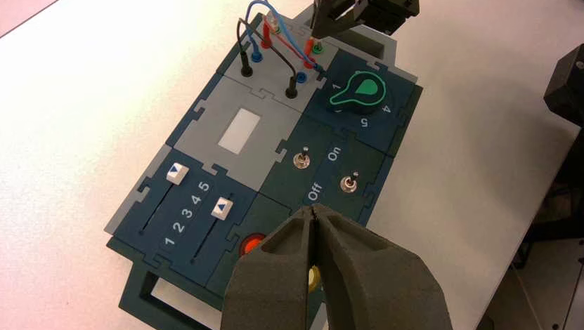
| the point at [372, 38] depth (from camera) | 37.2 cm. |
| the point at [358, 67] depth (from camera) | 35.7 cm. |
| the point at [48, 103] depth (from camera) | 41.2 cm. |
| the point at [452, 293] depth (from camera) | 37.0 cm. |
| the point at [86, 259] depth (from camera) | 35.4 cm. |
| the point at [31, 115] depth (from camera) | 40.5 cm. |
